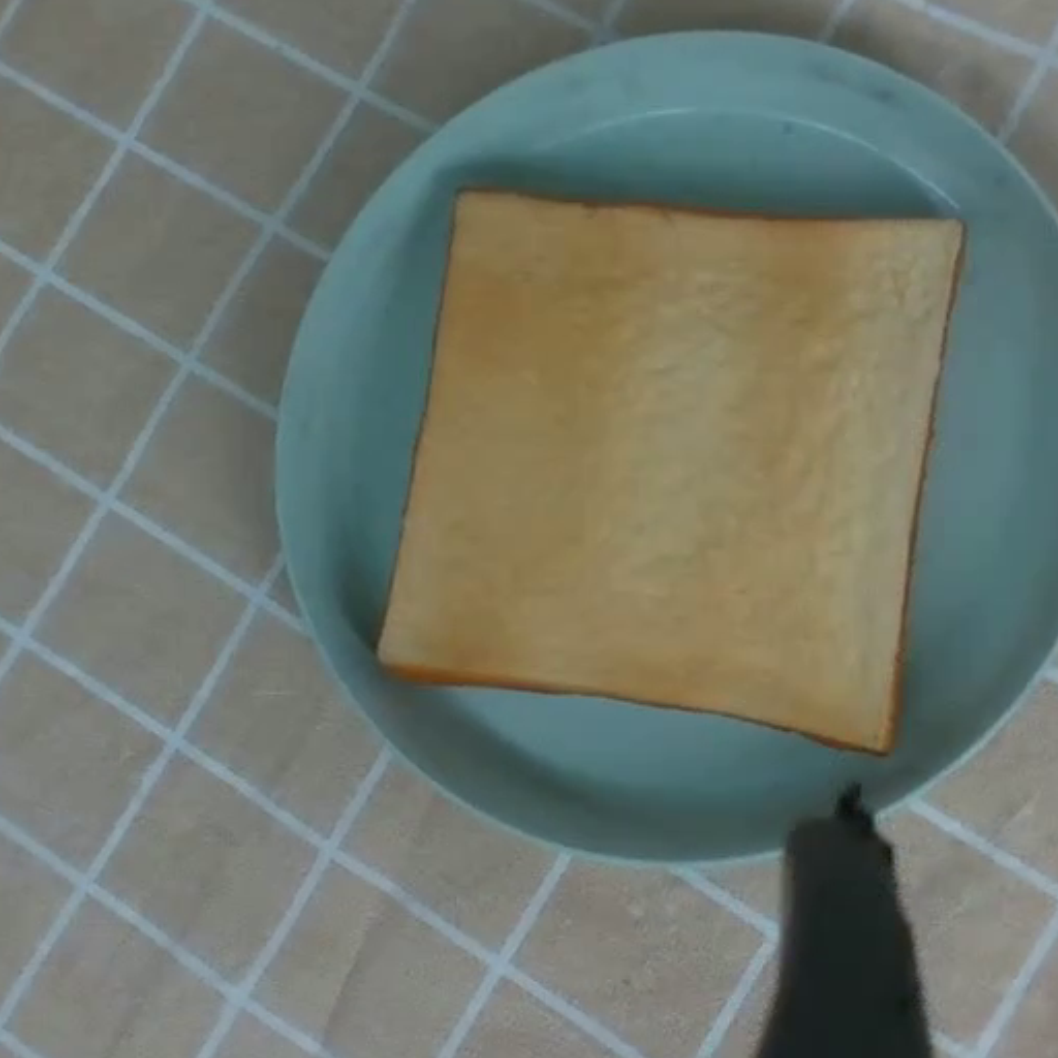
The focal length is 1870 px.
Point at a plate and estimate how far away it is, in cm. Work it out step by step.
Pixel: (759, 122)
Edge pixels: (547, 66), (833, 800)
Size in the image = sqrt((833 - 547)^2 + (800 - 66)^2) = 788 px
Physical size: about 18.1 cm
Depth = focal length * physical size / size in the image = 1870 * 18.1 / 788 = 43.0 cm
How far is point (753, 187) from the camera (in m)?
0.43
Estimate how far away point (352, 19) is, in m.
0.47
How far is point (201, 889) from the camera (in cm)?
44.0
